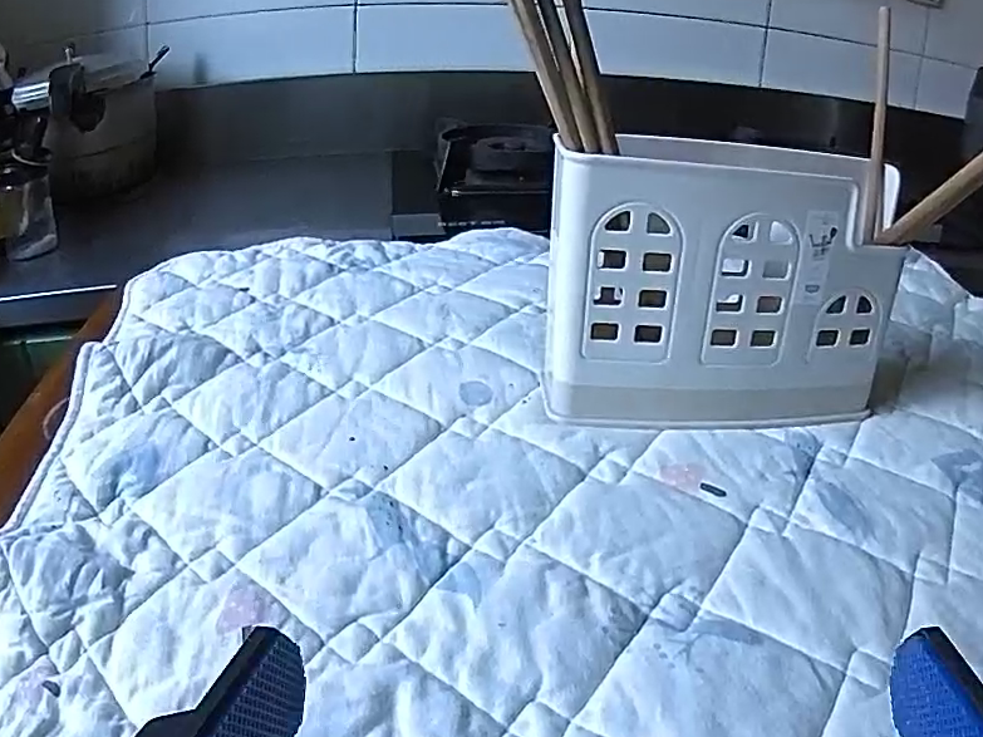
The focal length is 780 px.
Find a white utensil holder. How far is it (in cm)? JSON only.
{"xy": [722, 283], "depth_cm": 38.4}
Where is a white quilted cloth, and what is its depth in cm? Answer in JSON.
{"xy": [540, 678], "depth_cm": 26.5}
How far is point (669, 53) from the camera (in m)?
1.154
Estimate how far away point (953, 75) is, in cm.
127.7
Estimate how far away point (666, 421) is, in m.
0.422
